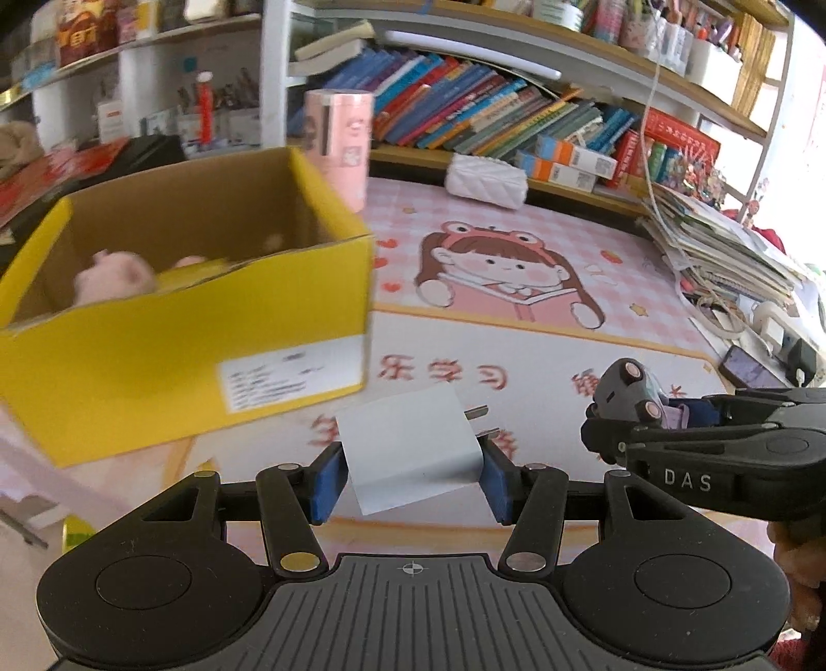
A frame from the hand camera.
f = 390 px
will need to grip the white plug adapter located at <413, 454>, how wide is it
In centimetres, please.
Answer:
4.6
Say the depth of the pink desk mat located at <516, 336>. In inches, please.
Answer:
13.1
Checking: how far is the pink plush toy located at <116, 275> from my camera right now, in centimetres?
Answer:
17.7
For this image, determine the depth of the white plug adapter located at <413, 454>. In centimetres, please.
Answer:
12.9
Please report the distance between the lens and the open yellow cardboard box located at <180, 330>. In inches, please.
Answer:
6.4
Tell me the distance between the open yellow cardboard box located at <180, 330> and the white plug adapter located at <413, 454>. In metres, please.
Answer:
0.127
